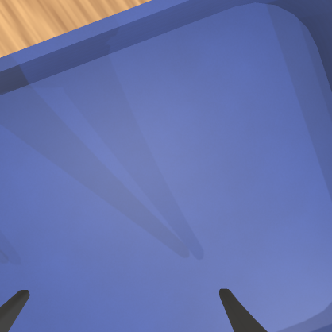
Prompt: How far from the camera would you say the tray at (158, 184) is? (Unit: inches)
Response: Around 6.1 inches

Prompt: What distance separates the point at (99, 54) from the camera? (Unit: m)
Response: Around 0.144 metres

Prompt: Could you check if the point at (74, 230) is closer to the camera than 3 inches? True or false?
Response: False

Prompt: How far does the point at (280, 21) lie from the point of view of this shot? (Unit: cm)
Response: Around 15.7 centimetres

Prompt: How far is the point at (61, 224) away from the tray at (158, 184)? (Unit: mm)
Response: Around 56 millimetres

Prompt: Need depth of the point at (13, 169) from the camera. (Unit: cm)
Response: Around 14.8 centimetres

